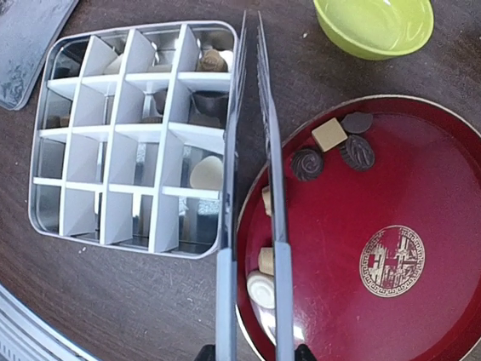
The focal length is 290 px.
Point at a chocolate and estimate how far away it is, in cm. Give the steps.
Location: (308, 162)
Edge pixels: (307, 147), (307, 180)
Size in the image = 180 - 147 = 33 px
Real size ≈ 2.8 cm
Distance from the camera = focal length × real size / size in the image = 290 × 2.8 / 33 = 24.6 cm
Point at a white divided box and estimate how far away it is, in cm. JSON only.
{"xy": [109, 182], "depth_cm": 20.1}
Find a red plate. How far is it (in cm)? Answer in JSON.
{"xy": [403, 244], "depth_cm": 24.7}
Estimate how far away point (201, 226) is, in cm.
25.3
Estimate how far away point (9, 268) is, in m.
0.276
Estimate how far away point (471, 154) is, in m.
0.234
